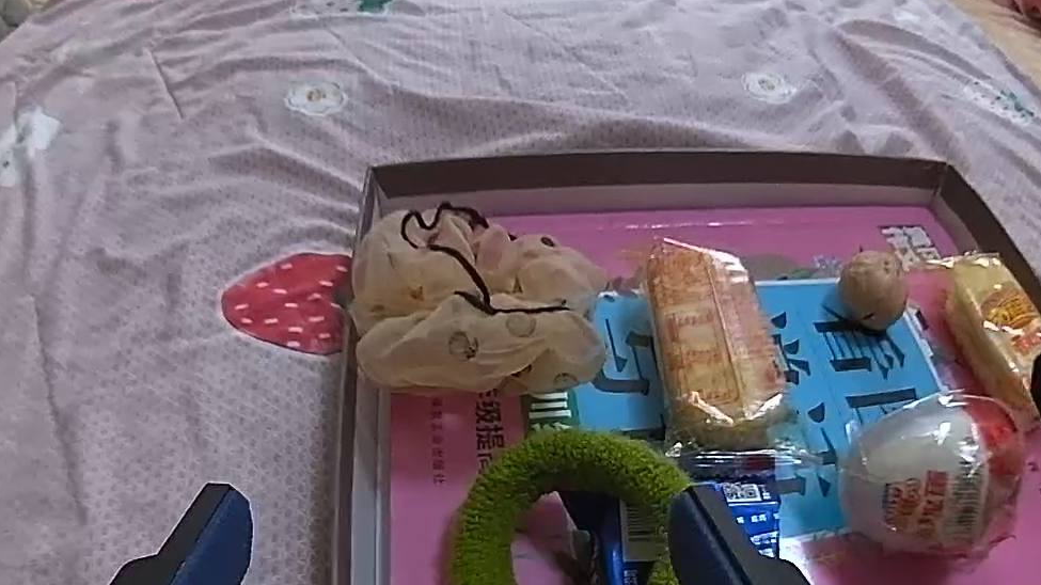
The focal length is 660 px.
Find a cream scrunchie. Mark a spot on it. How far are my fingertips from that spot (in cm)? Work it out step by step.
Where the fingertips would meet: at (464, 489), depth ≈ 13.1 cm
Cream scrunchie: at (467, 318), depth ≈ 18.5 cm
Ahead = object depth − fingertip depth = 18.5 − 13.1 = 5.4 cm
Right of the fingertips ≈ 0.1 cm
Down from the fingertips ≈ -3.5 cm
Total distance = √(ahead² + right² + down²) = √(5.4² + 0.1² + (-3.5)²) = 6.4 cm
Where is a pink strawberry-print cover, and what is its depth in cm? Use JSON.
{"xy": [104, 281], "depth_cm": 27.7}
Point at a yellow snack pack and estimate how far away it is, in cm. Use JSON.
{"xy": [995, 334], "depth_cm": 21.0}
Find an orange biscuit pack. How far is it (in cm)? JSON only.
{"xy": [712, 345], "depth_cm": 21.1}
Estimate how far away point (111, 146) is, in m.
0.348
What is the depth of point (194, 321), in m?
0.261
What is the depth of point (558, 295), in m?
0.210
